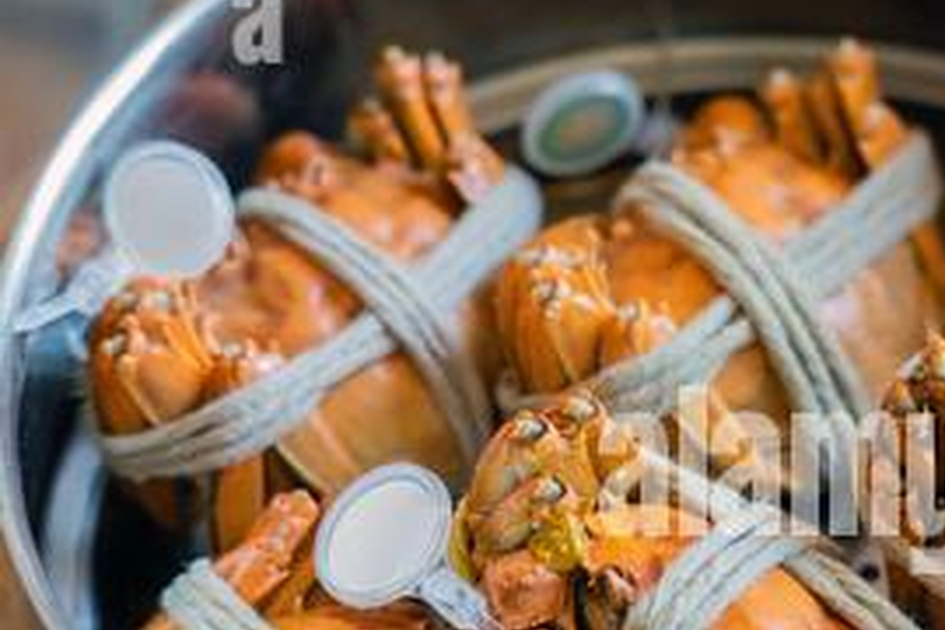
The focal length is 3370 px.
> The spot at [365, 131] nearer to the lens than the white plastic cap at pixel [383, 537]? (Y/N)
N
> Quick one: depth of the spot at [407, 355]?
The spot at [407, 355] sits about 60.6 centimeters away.
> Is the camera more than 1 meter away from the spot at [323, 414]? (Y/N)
N
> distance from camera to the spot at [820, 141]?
The depth is 64.1 centimeters.
